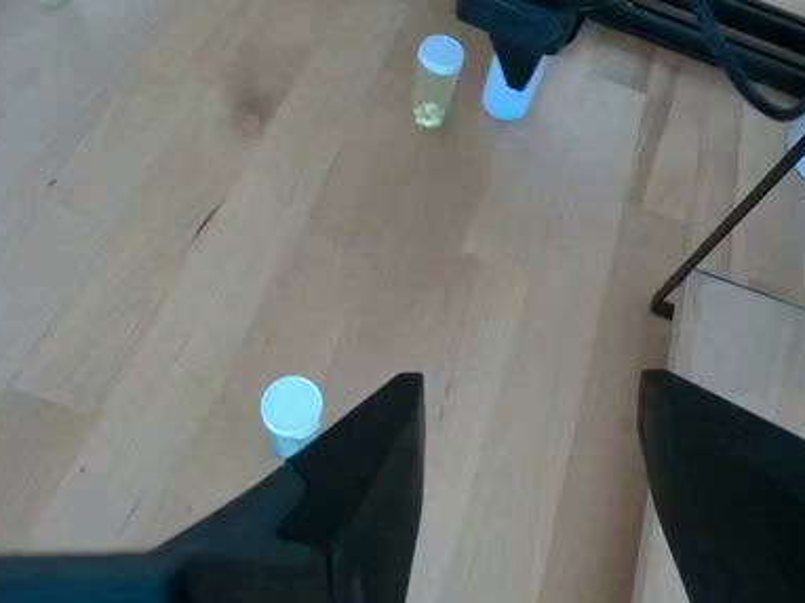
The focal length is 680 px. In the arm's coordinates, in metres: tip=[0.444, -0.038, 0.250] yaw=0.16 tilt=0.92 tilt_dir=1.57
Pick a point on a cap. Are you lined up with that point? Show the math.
Cap: at (293, 399)
Going straight down, the gripper lands at: (389, 600)
Gap right in the picture ≈ -0.053 m
Gap up in the picture ≈ 0.073 m
Picture right, in the arm's axes = (cos(yaw), sin(yaw)) = (cos(0.16), sin(0.16)) = (0.987, 0.159)
Picture up, in the arm's axes = (-sin(yaw), cos(yaw)) = (-0.159, 0.987)
Move = gap right × picture right + gap up × picture up = -0.053 × (0.987, 0.159) + 0.073 × (-0.159, 0.987) = (-0.064, 0.064) m
Goal = tip + move = (0.444, -0.038) + (-0.064, 0.064) = (0.380, 0.026) m
Distance to move = √((-0.064)² + 0.064²) = 0.091 m
Lined up (within 0.02 m)? 0.091 ≥ 0.02, so no
